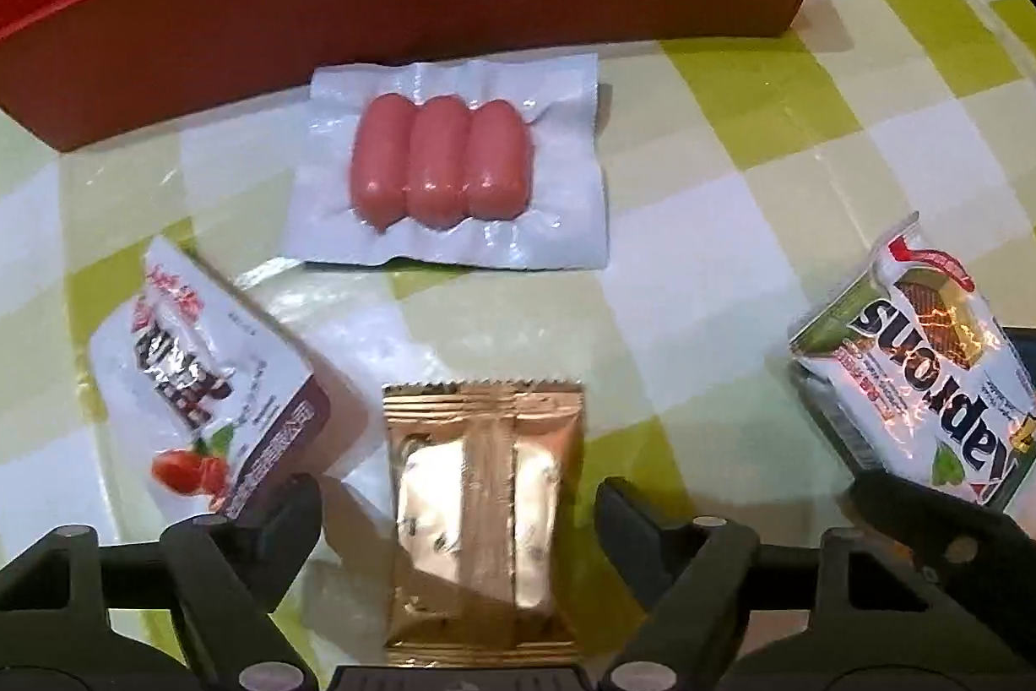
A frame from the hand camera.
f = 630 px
[request] I'd like to know the width of the sausage pack at column 469, row 162.
[reply] Close to 87 mm.
[request] What depth would a depth sensor at the camera report for the sausage pack at column 469, row 162?
[reply] Roughly 168 mm from the viewpoint.
[request] Report the depth value at the wafer packet at column 484, row 455.
[reply] Depth: 148 mm.
